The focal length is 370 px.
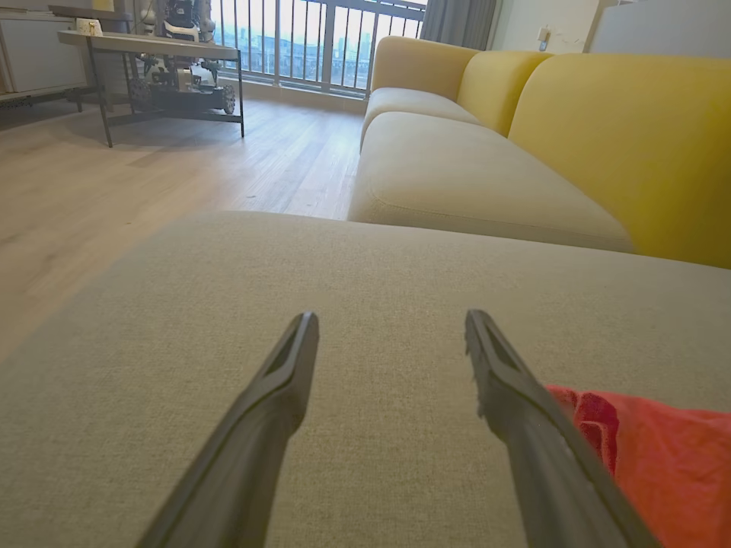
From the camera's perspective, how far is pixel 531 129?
4.524 ft

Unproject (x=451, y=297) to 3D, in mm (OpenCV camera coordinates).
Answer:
(79, 22, 337)

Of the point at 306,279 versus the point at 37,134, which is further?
the point at 37,134

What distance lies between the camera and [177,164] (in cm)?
175.3

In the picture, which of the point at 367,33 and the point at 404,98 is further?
the point at 367,33

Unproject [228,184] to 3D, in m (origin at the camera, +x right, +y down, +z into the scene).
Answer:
(-0.574, -0.374, 1.612)

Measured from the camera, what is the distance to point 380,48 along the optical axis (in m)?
2.692

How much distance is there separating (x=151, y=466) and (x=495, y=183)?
776 mm

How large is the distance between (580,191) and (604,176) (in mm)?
69

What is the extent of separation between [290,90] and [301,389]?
4118mm

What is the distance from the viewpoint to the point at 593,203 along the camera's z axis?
82.1 cm

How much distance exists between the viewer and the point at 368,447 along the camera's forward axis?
0.208 metres

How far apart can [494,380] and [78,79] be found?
9.932 ft

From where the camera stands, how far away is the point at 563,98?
3.846 ft

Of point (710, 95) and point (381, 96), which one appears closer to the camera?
point (710, 95)

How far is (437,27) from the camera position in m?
3.331

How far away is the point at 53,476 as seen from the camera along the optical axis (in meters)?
0.185
